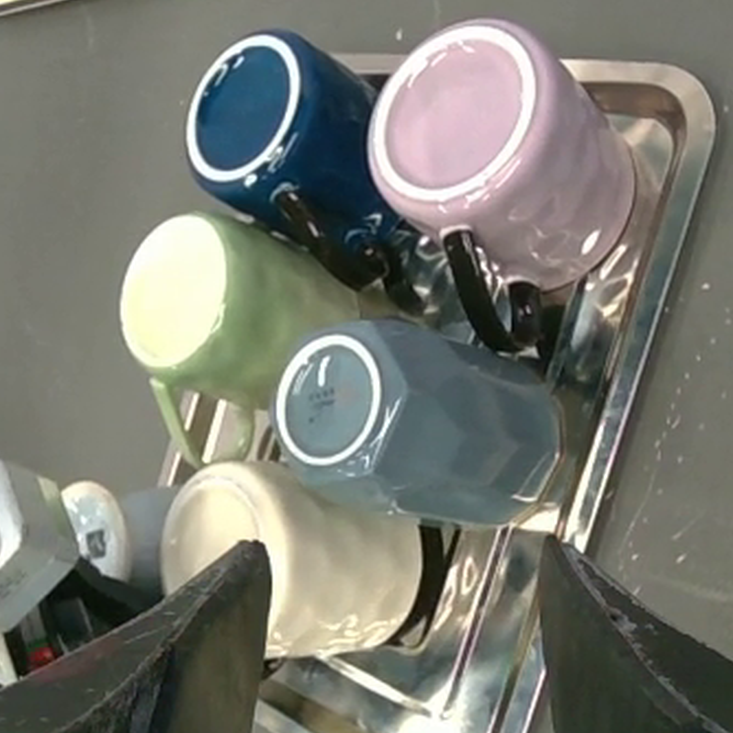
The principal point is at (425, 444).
What is the vector from the point where the gripper's fingertips close together to the dark blue mug? Camera axes: x forward, y right, z down. Unit: cm.
23.1, -6.2, -16.4

